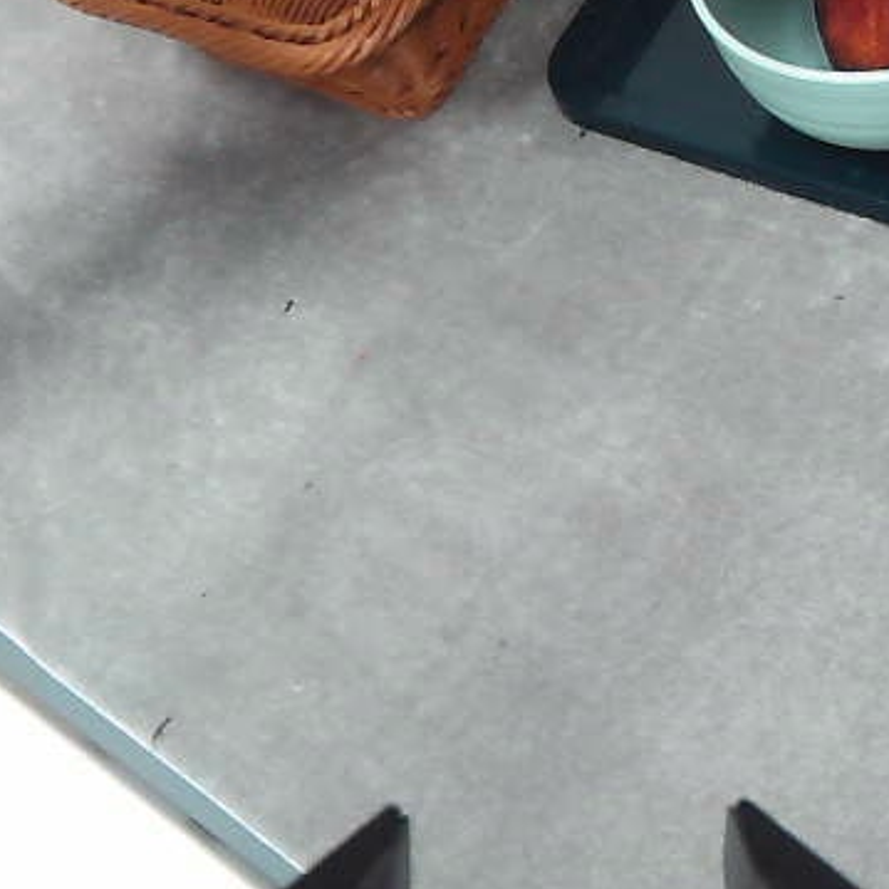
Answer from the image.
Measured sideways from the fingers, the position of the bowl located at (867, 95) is 7.8 centimetres right.
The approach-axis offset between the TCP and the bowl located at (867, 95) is 20.9 centimetres.
